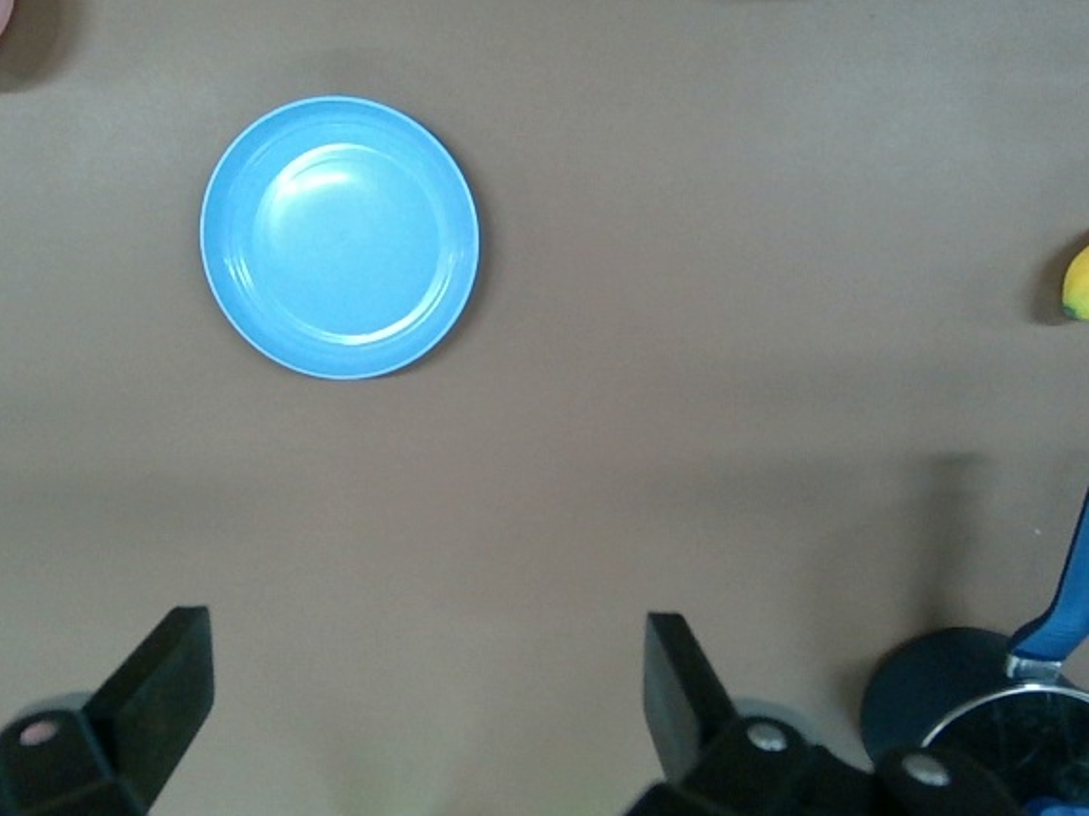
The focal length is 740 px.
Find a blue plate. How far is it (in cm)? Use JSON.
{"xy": [340, 239], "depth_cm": 54.4}
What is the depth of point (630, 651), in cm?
60.5
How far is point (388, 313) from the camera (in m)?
0.552
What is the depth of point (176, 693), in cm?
13.3
